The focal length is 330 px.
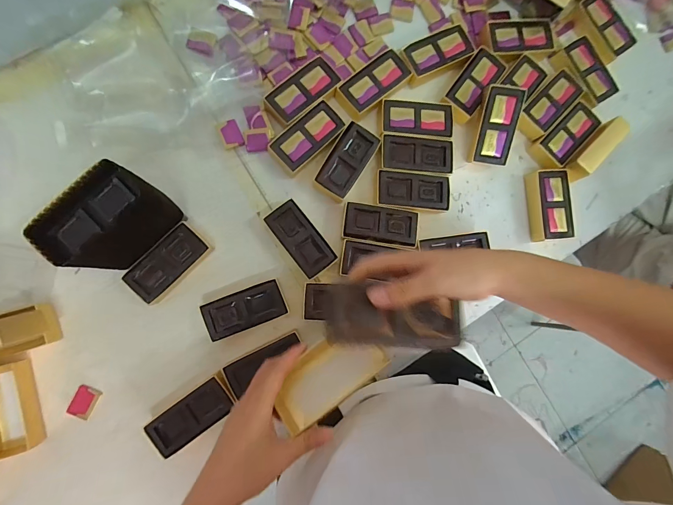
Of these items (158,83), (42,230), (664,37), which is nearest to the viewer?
(42,230)

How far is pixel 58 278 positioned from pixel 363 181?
1.505 ft

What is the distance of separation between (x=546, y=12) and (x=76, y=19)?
0.742 m

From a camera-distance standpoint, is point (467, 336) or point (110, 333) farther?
point (467, 336)

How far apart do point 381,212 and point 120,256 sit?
1.164 ft

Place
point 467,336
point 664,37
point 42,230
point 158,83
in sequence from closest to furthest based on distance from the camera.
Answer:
point 42,230 < point 158,83 < point 664,37 < point 467,336

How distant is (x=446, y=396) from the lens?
0.321 metres

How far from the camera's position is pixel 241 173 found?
1.655ft

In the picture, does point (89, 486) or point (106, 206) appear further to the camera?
point (89, 486)

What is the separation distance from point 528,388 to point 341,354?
1262mm

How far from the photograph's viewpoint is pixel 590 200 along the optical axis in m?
0.562

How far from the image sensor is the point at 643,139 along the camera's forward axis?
58.2 cm

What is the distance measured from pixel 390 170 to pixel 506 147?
0.616 ft

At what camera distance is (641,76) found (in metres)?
0.596

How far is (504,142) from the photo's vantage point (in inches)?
20.18

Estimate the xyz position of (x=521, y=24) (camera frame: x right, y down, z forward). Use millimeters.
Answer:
(308, -379, 544)

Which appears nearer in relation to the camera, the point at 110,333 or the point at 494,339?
the point at 110,333

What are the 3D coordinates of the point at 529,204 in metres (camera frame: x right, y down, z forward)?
(0.323, -0.080, 0.548)

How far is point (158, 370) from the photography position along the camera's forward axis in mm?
472

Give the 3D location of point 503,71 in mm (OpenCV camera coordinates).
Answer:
(277, -300, 542)

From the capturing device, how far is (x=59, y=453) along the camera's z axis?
1.478 feet

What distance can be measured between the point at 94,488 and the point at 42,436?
103mm

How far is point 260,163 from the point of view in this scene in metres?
0.507
